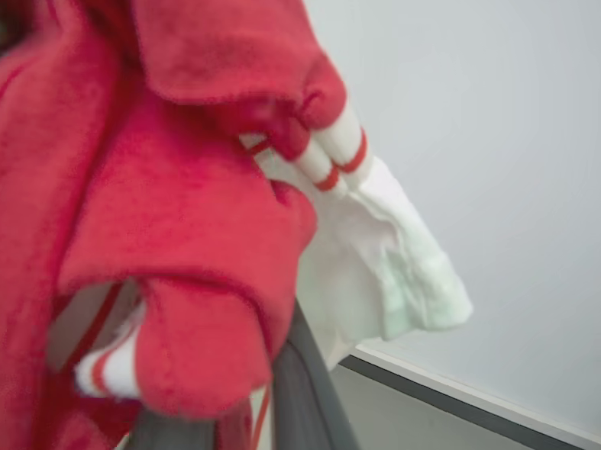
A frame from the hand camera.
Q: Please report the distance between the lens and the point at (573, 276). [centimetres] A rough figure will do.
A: It's 54 centimetres away.
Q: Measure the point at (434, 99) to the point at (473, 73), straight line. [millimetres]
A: That's roughly 54 millimetres.
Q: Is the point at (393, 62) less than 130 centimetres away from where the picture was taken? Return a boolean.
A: true
